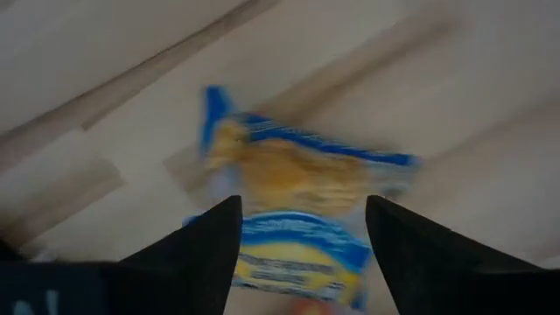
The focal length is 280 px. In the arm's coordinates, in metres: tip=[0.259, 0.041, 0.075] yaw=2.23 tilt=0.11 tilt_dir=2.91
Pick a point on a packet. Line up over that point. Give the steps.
Packet: at (297, 178)
Spot straight below the gripper: (292, 170)
Error right in the image ≈ 0.003 m
Error up in the image ≈ -0.005 m
Image right, in the arm's axes = (cos(yaw), sin(yaw)) = (cos(2.23), sin(2.23)) = (-0.612, 0.790)
Image up, in the arm's axes = (-sin(yaw), cos(yaw)) = (-0.790, -0.612)
Move = error right × image right + error up × image up = 0.003 × (-0.612, 0.790) + (-0.005) × (-0.790, -0.612) = (0.002, 0.005) m
Target = tip + move = (0.259, 0.041) + (0.002, 0.005) = (0.261, 0.046) m
Length of the move = √(0.002² + 0.005²) = 0.005 m
Lined up before the move (within 0.02 m)? 0.005 < 0.02, so yes
